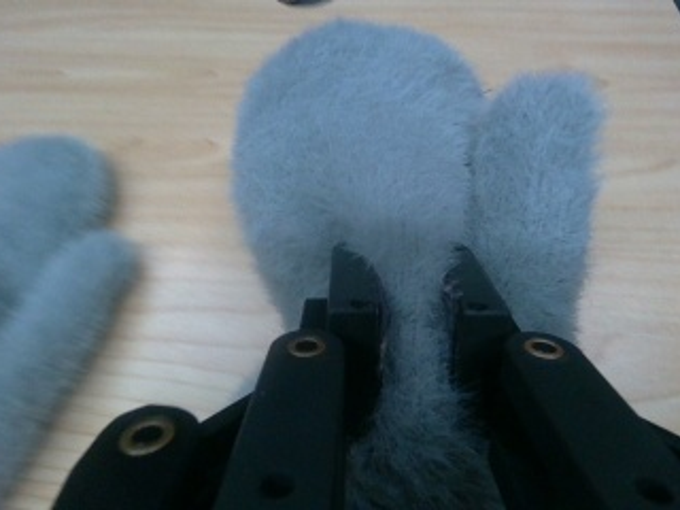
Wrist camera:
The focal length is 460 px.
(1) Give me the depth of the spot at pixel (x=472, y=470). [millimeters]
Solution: 75 mm.
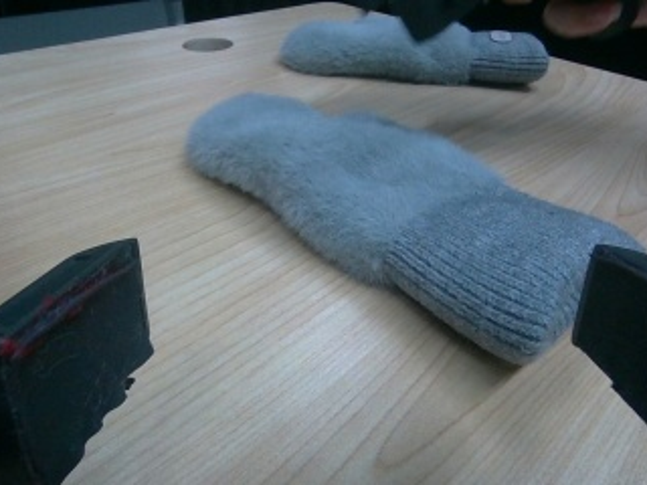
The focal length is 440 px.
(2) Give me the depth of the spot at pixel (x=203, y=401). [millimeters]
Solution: 136 mm.
